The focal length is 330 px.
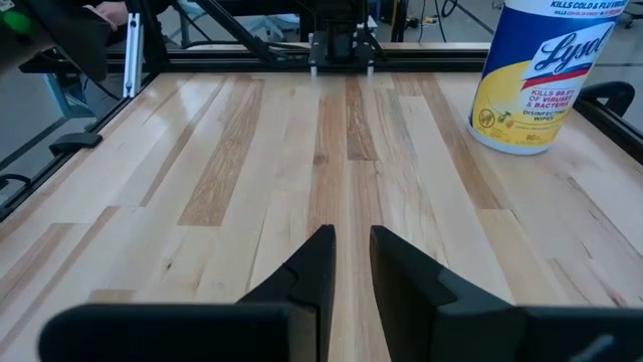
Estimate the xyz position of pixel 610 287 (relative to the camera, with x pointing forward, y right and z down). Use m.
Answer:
(0.270, 0.241, 0.087)

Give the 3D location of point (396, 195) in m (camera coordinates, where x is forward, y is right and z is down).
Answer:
(0.362, 0.083, 0.014)

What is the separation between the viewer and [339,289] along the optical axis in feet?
0.90

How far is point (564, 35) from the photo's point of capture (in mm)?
321

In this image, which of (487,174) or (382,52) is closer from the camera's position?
(487,174)

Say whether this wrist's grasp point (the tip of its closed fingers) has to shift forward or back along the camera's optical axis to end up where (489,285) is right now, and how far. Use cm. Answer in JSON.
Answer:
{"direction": "forward", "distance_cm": 16.5}

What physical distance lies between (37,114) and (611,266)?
10.264 feet

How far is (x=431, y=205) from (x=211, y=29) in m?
0.68

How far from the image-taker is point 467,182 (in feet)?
1.24

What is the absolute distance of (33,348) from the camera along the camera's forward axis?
0.784ft

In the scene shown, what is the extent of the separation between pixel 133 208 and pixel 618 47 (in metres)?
4.65

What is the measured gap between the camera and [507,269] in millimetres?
285

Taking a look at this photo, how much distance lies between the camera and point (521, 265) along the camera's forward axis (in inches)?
11.35

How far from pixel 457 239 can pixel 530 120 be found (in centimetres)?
18.5

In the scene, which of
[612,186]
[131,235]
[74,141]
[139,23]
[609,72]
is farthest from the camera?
[609,72]

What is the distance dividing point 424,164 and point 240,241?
9.33 inches

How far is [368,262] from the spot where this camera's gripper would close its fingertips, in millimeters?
194

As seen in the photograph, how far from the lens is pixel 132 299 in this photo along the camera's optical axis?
268mm

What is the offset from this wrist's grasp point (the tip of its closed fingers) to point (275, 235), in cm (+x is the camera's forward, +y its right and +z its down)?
(21.0, -5.5, 3.3)

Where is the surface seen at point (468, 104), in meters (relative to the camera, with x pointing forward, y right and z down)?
(0.527, 0.238, -0.128)

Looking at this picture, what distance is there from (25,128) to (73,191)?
251.8 cm

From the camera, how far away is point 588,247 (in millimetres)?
302

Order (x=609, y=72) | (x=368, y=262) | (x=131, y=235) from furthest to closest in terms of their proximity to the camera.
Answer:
(x=609, y=72) → (x=131, y=235) → (x=368, y=262)

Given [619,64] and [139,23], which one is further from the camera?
[619,64]

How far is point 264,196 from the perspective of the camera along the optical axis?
36.4cm

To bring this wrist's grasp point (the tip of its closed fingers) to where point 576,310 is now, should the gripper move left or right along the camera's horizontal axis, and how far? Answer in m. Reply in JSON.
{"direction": "right", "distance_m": 0.017}

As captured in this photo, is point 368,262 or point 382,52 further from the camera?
point 382,52
